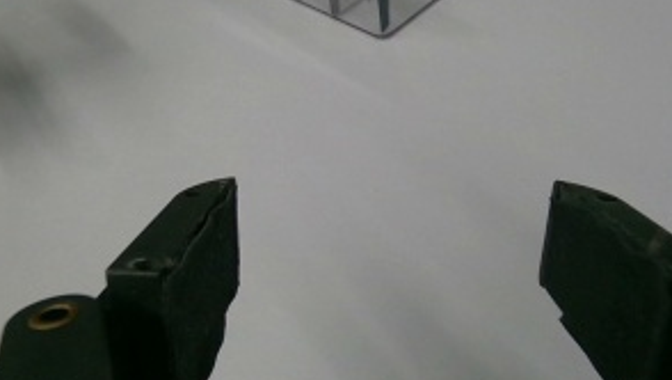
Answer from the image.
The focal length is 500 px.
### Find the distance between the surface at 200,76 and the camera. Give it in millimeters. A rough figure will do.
312

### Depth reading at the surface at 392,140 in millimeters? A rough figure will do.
242

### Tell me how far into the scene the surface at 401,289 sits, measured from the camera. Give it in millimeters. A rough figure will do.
194

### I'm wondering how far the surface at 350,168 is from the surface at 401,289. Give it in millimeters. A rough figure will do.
68

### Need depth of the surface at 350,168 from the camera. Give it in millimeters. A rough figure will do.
238

